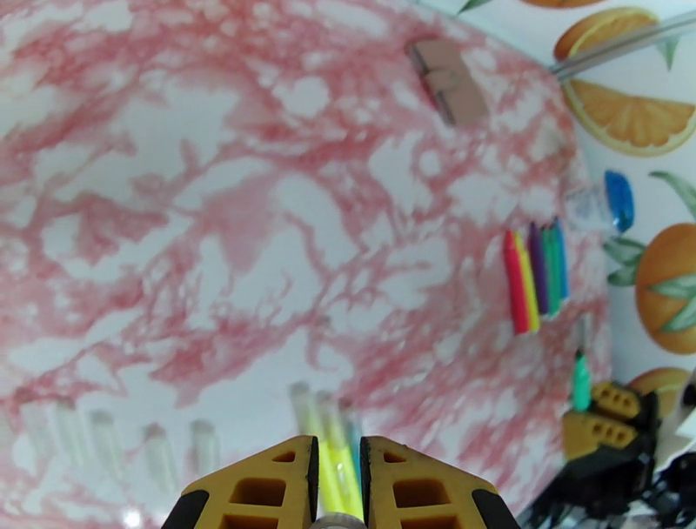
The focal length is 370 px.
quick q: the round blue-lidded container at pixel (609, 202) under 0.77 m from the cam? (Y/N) Y
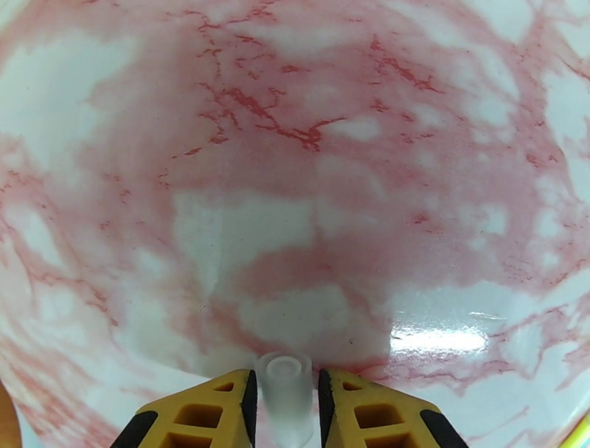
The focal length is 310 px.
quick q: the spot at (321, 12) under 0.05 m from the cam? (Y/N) N
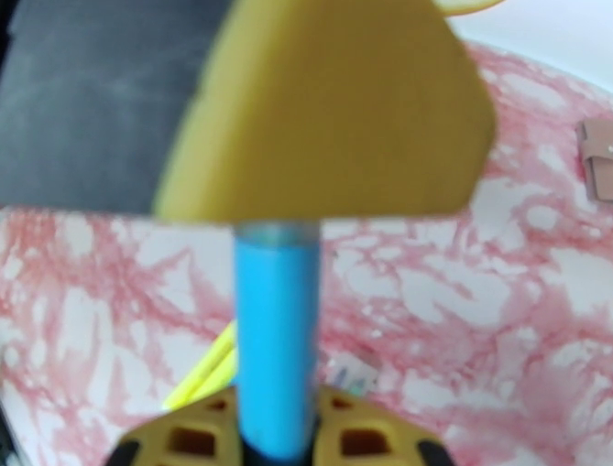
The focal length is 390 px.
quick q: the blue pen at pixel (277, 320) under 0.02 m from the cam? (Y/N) N
